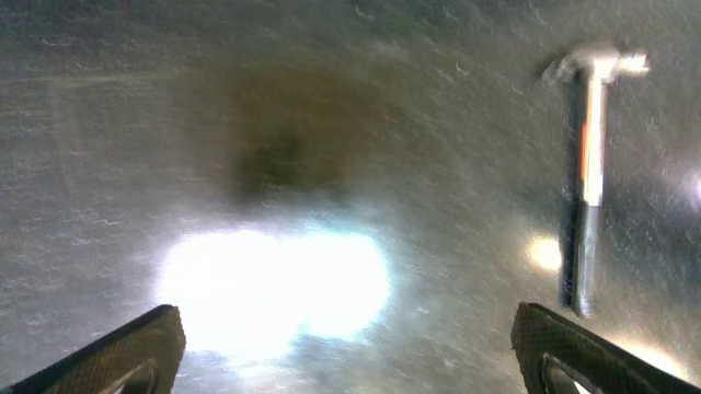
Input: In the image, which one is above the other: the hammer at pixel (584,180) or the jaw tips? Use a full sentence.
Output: In the image, the hammer at pixel (584,180) is above the jaw tips.
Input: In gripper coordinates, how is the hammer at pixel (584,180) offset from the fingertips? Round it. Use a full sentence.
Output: Move the gripper 0.16 m to the right, 0.03 m down and 0.15 m forward.
